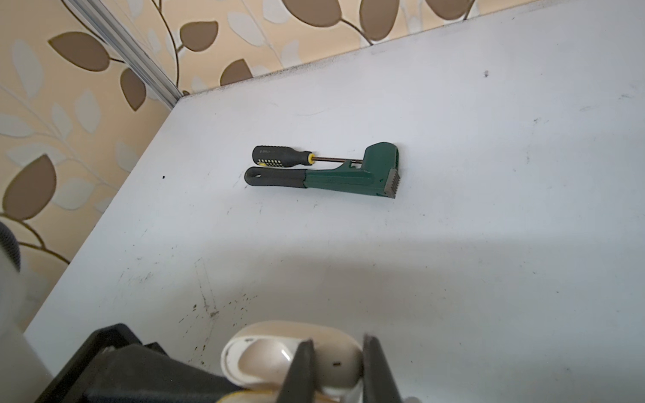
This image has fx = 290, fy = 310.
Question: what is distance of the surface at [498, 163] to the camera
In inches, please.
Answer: 11.5 inches

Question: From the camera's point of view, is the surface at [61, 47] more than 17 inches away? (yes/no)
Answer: Yes

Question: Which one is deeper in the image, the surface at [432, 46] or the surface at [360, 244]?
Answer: The surface at [432, 46]

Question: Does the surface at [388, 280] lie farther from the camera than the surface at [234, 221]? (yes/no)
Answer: No

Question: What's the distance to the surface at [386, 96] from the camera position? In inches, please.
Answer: 16.6 inches

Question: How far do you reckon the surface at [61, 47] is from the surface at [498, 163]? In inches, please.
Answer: 30.0 inches

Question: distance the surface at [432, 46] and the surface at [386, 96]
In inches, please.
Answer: 4.7 inches

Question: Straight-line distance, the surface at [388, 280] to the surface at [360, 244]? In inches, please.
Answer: 1.9 inches

